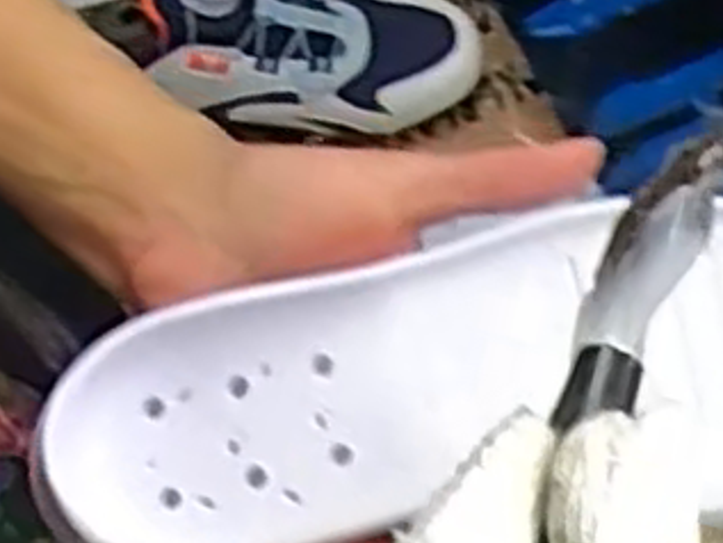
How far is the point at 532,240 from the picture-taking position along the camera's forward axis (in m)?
0.393

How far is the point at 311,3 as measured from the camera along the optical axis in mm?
727

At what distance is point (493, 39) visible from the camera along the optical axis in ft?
2.563

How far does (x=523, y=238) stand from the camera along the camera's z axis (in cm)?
39.1

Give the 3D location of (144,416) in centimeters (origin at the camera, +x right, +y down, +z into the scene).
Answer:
(-5.7, 3.9, 39.3)

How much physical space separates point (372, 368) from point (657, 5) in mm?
494

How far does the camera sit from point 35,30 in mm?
446

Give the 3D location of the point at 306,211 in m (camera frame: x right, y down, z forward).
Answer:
(-0.015, -0.017, 0.413)

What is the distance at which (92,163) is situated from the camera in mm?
431

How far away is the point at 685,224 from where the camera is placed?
0.295 meters

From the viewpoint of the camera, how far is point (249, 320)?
1.302ft

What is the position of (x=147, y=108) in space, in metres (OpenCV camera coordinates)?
(-0.061, -0.047, 0.434)

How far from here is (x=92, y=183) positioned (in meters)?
0.431

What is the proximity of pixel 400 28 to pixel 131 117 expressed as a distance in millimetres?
335

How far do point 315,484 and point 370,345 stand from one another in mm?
40

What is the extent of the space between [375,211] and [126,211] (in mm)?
73

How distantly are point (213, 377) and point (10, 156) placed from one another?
0.321 feet

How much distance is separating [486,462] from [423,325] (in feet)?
0.396
